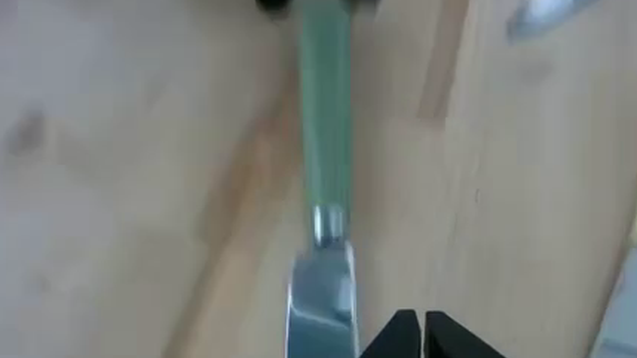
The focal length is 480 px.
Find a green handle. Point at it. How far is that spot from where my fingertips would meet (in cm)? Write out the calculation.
Where the fingertips would meet: at (423, 330), depth ≈ 11.0 cm
Green handle: at (325, 20), depth ≈ 18.1 cm
Forward = object depth − fingertip depth = 18.1 − 11.0 = 7.1 cm
Right of the fingertips ≈ -3.0 cm
Down from the fingertips ≈ -10.5 cm
Total distance = √(forward² + right² + down²) = √(7.1² + (-3.0)² + (-10.5)²) = 13.0 cm
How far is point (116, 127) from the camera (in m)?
0.152
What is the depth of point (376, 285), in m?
0.139
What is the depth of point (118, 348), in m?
0.122
